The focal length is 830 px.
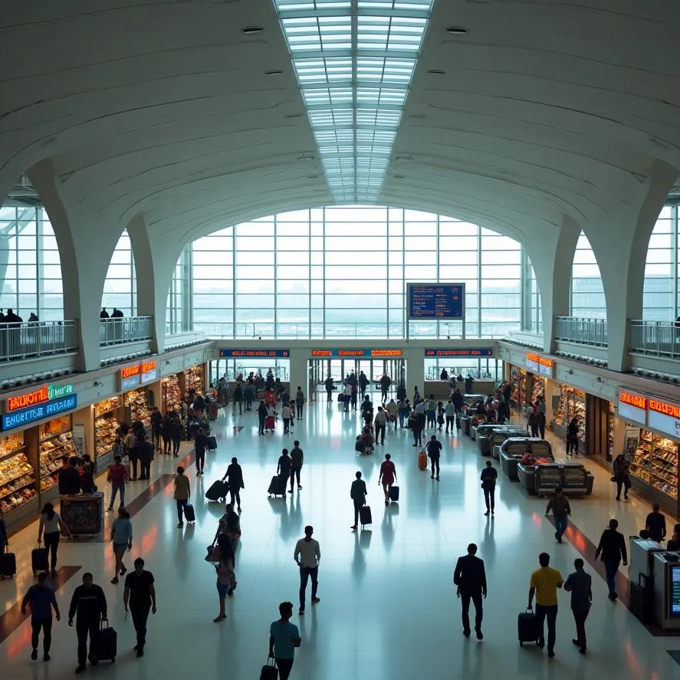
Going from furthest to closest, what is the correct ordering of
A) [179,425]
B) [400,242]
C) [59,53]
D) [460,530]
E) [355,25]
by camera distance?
[400,242] → [179,425] → [460,530] → [355,25] → [59,53]

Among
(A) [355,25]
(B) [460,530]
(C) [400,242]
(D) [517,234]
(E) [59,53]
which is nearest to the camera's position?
(E) [59,53]

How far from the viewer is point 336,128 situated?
20.0m

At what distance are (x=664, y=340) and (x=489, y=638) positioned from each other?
9.45 m

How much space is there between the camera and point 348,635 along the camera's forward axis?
9.84 meters

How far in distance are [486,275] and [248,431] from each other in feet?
58.9

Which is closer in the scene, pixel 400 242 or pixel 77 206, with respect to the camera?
pixel 77 206

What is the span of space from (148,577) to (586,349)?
16.9 meters

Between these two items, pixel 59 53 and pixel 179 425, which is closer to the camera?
pixel 59 53

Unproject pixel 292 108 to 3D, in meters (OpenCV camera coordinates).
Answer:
(-0.97, -4.71, 16.96)

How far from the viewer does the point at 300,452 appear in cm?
1832

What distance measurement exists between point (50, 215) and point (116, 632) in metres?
10.5

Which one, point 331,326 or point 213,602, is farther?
point 331,326

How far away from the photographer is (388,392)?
41085 mm

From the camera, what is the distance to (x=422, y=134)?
19548 millimetres

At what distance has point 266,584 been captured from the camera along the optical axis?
11.8 metres

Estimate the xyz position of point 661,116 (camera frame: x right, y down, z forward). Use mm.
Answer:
(4767, -3322, 12250)

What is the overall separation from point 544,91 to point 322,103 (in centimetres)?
564

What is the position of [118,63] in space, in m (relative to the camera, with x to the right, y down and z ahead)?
(-3.04, -3.79, 11.47)

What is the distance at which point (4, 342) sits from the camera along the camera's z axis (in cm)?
1506

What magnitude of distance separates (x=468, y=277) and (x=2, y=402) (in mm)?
30684

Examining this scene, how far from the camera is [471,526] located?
600 inches

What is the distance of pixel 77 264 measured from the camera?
61.9ft
